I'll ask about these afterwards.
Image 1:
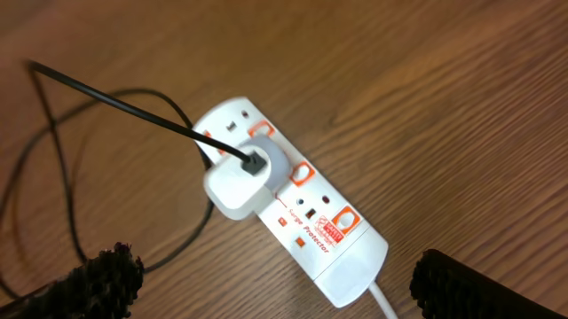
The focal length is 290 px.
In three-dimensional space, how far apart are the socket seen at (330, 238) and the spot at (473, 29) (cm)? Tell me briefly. ~24.7cm
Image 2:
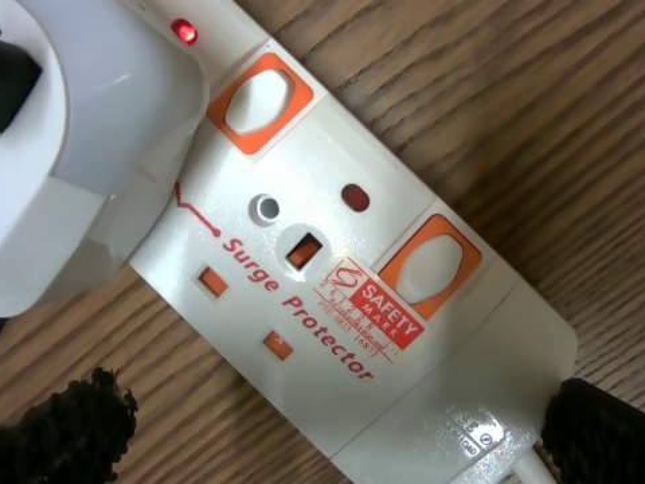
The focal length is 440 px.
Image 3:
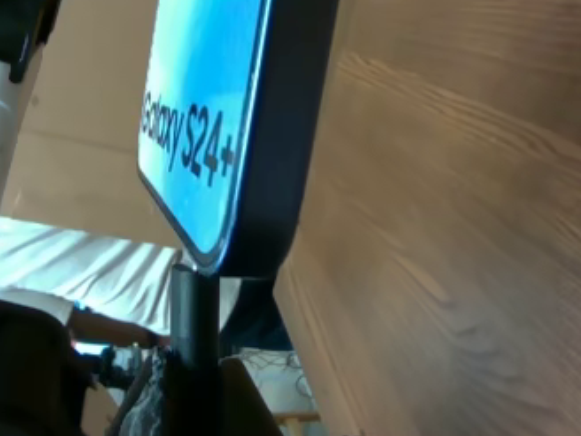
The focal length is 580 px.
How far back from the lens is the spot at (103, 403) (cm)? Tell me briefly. Approximately 36.5cm.
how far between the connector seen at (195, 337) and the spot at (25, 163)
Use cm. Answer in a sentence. My estimate is 85.1cm.
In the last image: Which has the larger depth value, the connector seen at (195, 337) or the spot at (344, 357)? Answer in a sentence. The spot at (344, 357) is further.
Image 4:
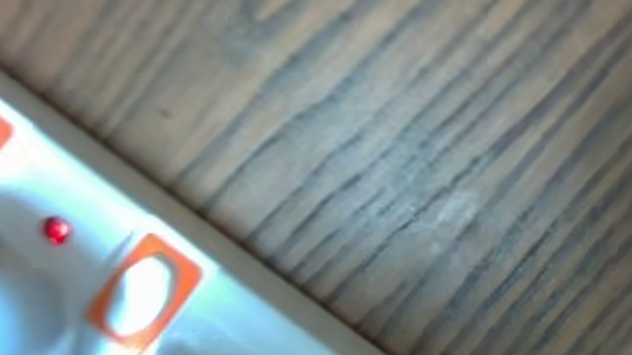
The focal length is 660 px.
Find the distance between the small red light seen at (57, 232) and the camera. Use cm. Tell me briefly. Roughly 13.9cm from the viewpoint.
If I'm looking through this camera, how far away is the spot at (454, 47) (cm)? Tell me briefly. About 13.9cm from the camera.
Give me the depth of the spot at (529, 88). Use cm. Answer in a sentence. The depth is 13.4cm.
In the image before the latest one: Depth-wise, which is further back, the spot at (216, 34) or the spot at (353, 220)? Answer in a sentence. The more distant is the spot at (353, 220).
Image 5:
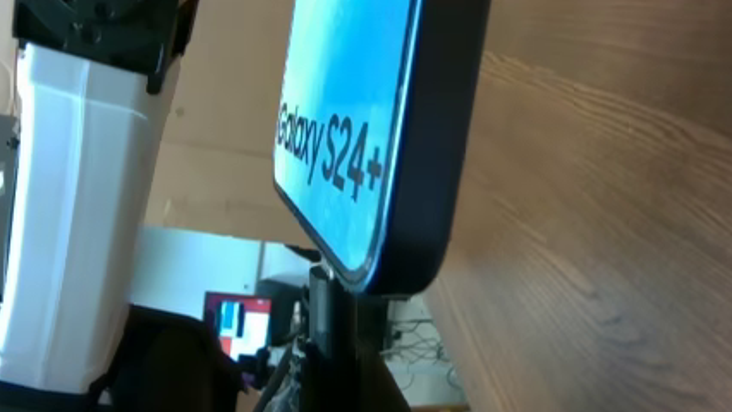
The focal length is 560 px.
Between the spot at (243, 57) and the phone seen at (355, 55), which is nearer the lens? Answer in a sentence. It looks like the phone seen at (355, 55) is nearer.
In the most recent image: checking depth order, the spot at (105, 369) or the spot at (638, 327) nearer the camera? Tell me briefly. Closer: the spot at (105, 369)
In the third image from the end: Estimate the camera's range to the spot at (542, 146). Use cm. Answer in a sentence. That's 44.2cm.
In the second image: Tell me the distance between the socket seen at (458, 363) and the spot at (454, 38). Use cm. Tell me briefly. Best guess: 8.2cm.
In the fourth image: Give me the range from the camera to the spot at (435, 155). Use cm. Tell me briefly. About 14.0cm.
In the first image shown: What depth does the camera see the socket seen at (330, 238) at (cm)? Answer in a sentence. The socket seen at (330, 238) sits about 23.3cm away.
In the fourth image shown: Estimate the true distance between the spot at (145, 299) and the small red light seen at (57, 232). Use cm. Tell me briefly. Around 2.4cm, point to point.
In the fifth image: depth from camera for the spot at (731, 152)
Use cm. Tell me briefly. Around 36.4cm.
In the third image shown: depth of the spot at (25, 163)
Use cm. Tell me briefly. Close to 83.8cm.
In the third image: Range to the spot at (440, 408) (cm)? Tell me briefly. 51.7cm, roughly.
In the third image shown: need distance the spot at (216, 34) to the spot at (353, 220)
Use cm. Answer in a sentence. I'd say 68.1cm.
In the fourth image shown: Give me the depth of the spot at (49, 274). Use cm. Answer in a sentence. That's 12.4cm.
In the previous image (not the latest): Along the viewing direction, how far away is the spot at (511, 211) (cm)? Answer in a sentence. The spot at (511, 211) sits about 13.5cm away.
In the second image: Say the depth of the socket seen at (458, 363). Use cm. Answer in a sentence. The depth is 9.8cm.
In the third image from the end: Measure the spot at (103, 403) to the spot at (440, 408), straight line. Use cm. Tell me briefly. Approximately 29.0cm.
